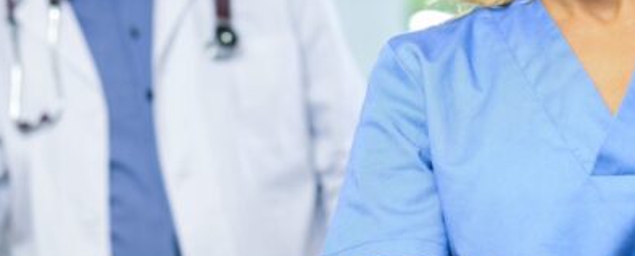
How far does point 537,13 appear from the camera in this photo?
124cm

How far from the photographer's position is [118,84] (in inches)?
81.5

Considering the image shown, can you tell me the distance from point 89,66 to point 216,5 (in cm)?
17

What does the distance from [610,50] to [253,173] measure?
35.3 inches

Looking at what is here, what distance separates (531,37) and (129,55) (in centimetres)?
95

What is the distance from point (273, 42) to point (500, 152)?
98cm

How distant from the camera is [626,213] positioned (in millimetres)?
1123

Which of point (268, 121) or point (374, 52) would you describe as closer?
point (268, 121)

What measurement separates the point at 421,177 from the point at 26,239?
1018mm

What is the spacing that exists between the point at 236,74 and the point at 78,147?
8.4 inches

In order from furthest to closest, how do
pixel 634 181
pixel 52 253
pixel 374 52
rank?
pixel 374 52 → pixel 52 253 → pixel 634 181

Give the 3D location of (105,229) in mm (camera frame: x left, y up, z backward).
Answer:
(249, -119, -2016)

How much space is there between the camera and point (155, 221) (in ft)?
6.65

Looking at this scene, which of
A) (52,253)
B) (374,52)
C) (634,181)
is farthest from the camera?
(374,52)

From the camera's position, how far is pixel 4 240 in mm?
2473

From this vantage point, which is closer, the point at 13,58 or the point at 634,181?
the point at 634,181

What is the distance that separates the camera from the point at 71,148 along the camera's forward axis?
2032 mm

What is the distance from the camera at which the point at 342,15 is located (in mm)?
6053

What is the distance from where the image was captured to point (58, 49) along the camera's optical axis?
6.84ft

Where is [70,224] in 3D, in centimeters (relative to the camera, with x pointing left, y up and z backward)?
(29, -11, -202)

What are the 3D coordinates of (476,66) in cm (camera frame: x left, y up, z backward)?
(-12, 4, -123)

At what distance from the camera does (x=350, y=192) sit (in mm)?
1239

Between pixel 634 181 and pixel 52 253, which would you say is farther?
pixel 52 253
